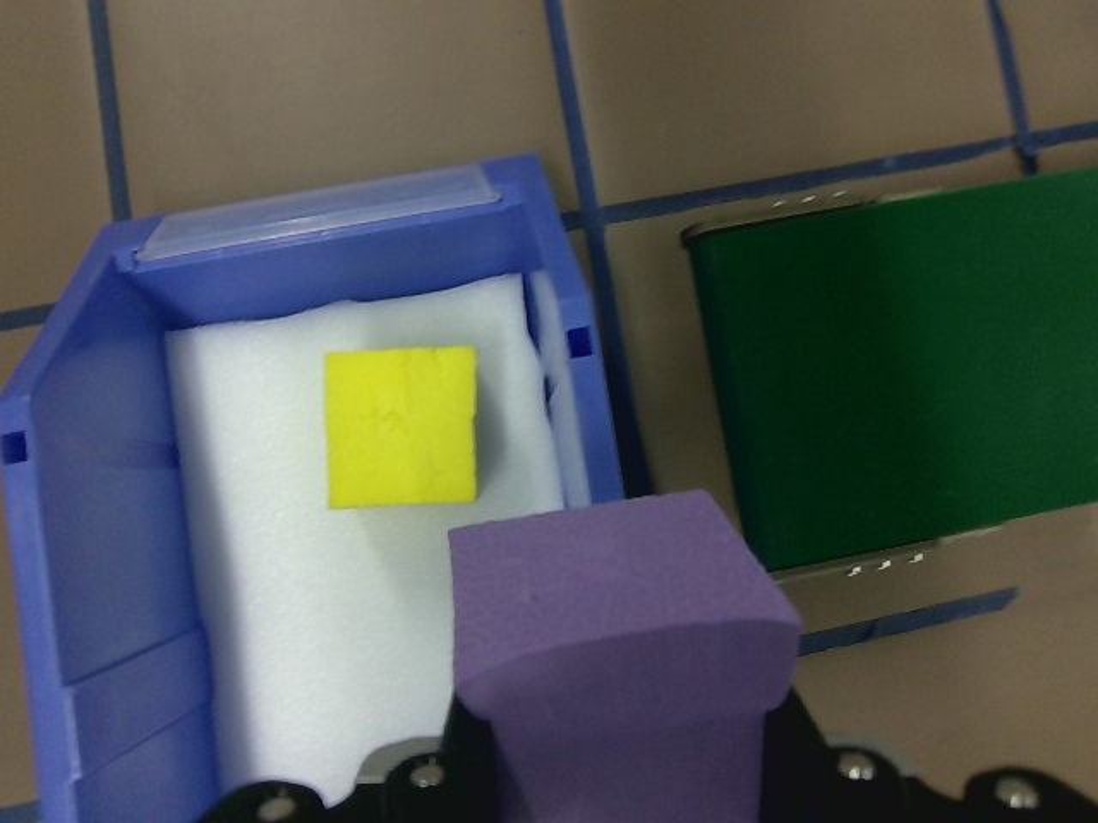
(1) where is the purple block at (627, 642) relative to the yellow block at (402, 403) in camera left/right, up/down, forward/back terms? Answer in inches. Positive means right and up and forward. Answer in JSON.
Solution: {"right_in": 2.9, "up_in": -1.5, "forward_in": -7.8}
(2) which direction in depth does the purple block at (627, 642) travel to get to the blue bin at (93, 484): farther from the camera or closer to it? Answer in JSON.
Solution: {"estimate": "farther"}
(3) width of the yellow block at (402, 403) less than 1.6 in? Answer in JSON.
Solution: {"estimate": false}
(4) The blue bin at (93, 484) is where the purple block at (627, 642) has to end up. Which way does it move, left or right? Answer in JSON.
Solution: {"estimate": "left"}
